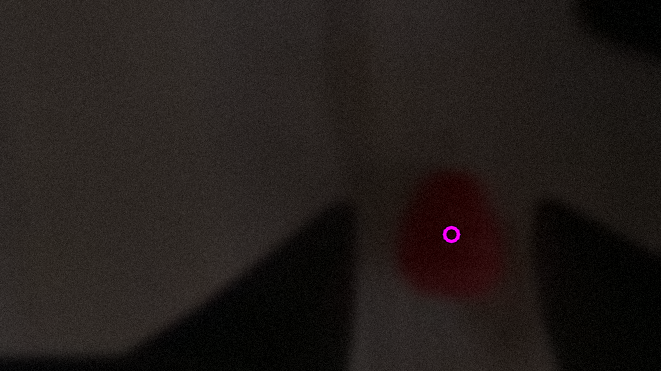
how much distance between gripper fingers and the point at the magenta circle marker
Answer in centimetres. 2.5
